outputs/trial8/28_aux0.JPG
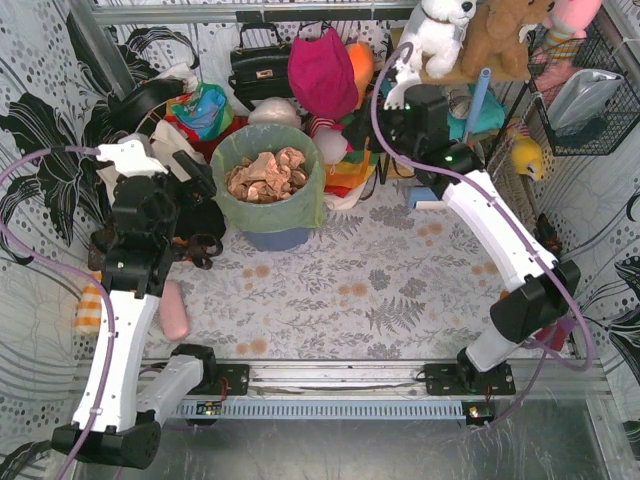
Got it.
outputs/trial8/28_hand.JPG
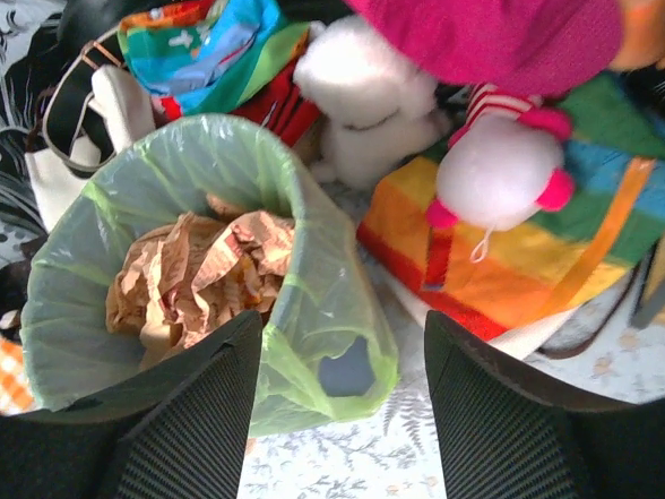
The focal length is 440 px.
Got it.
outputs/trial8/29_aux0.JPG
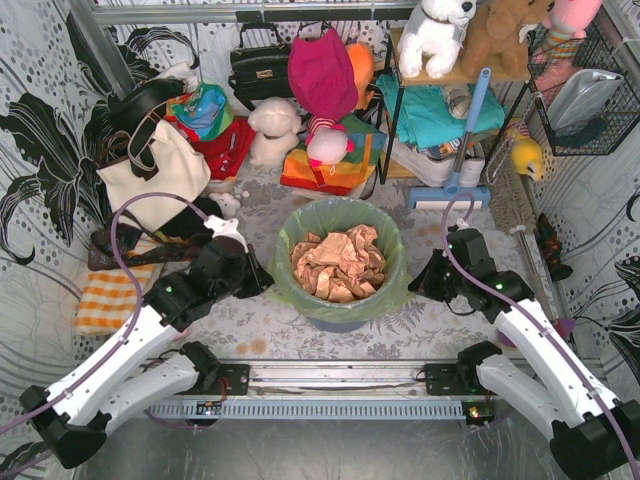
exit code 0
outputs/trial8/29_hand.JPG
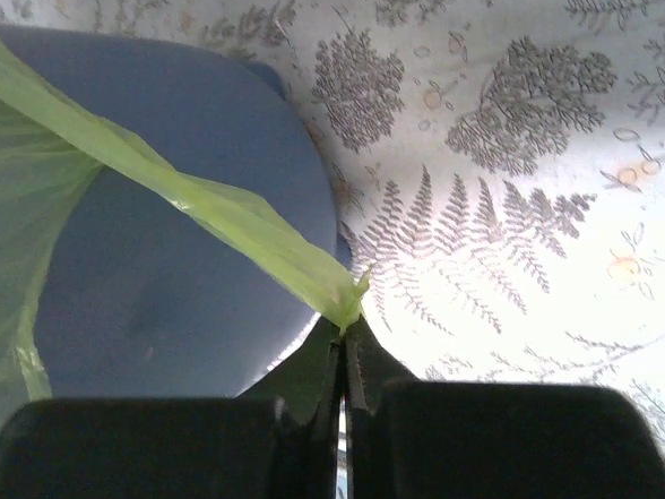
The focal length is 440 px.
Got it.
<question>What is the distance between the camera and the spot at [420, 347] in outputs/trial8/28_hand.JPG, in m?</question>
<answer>0.484 m</answer>
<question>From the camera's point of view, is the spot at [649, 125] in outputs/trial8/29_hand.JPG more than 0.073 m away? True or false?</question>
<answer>true</answer>
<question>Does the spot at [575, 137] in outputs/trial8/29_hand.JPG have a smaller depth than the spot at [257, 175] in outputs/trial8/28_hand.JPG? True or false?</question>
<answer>true</answer>
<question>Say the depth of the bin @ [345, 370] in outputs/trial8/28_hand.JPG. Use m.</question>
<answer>0.347 m</answer>
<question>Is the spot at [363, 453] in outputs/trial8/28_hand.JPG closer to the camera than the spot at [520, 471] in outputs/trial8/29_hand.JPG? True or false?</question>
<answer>false</answer>
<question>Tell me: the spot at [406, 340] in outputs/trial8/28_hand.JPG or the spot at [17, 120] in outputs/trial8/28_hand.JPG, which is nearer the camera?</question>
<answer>the spot at [406, 340] in outputs/trial8/28_hand.JPG</answer>
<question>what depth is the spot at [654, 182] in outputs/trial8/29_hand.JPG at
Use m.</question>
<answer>0.182 m</answer>
